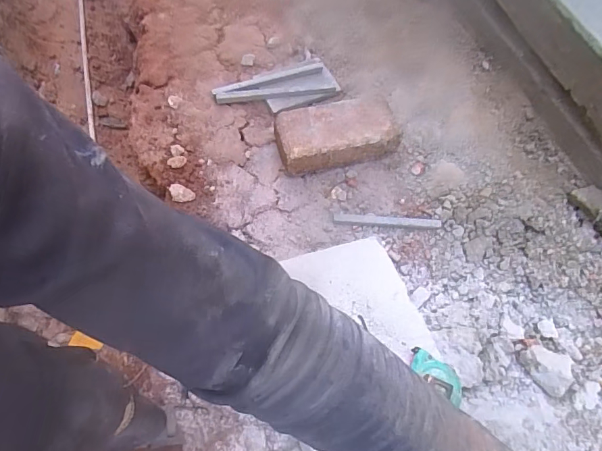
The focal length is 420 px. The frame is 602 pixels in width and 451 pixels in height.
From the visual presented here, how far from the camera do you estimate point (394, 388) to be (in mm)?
249

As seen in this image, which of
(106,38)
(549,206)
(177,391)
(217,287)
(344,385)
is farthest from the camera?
(106,38)

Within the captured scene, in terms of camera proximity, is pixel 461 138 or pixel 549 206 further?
pixel 461 138

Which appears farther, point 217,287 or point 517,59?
point 517,59

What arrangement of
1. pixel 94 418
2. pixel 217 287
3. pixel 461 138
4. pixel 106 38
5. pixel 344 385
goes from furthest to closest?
pixel 106 38
pixel 461 138
pixel 94 418
pixel 344 385
pixel 217 287

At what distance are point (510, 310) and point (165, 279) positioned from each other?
0.601 metres

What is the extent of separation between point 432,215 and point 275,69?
1.378 ft

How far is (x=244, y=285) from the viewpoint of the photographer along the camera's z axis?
8.82 inches

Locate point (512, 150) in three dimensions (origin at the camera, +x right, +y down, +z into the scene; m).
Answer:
(0.391, -0.139, 0.776)

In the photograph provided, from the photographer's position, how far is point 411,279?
2.204 feet

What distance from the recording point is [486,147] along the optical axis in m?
0.779

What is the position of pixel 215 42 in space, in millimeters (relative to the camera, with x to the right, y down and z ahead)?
(-180, -385, 874)

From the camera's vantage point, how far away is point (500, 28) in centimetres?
85.2

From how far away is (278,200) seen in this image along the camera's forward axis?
729 mm

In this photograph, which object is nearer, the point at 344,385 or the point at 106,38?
the point at 344,385

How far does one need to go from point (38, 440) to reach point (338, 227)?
0.488 m

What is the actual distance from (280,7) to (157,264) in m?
0.918

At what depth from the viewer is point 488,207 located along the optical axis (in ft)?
2.351

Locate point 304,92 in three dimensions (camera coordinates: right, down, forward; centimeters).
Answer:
(0.6, -25.6, 80.5)

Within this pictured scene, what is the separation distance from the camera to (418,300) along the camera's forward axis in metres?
0.657

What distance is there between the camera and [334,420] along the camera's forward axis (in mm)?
246

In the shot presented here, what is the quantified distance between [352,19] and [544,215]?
0.575 m

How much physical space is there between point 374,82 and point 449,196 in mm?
290
